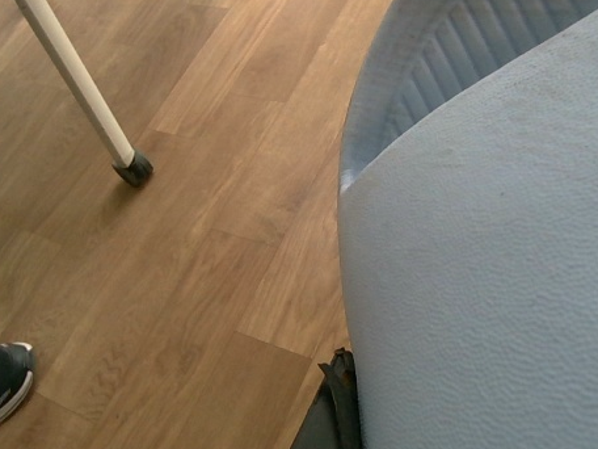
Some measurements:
### Quick one: depth of point 561,223? Reply in plain English.
Roughly 6.0 cm.

### Quick one: depth of point 478,264? Reply in plain English.
Roughly 6.4 cm.

### Quick one: depth of point 67,424? Reply in plain English.
Roughly 64.6 cm.

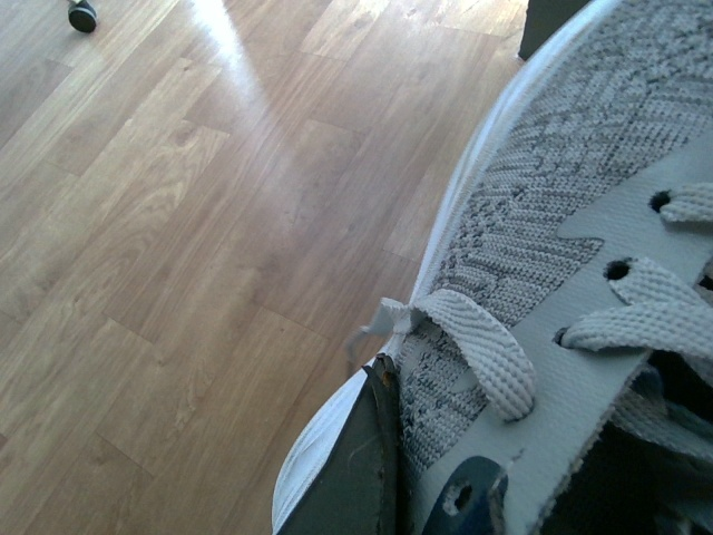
### Quick one: depth of point 658,315? Reply in plain English.
Roughly 6.3 cm.

### Quick one: depth of point 440,61? Reply in plain English.
Roughly 70.8 cm.

### Quick one: depth of point 291,49? Reply in plain English.
Roughly 82.2 cm.

